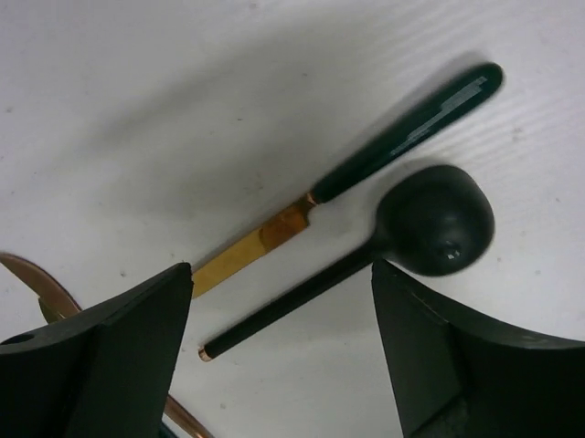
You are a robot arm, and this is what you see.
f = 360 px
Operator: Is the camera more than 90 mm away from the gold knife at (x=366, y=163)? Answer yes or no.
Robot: yes
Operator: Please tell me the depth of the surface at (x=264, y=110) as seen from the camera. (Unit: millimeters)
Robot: 142 mm, roughly.
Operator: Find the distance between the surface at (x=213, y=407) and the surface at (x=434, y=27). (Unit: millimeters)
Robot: That's roughly 257 mm.
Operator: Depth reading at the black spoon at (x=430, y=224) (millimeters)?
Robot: 141 mm.
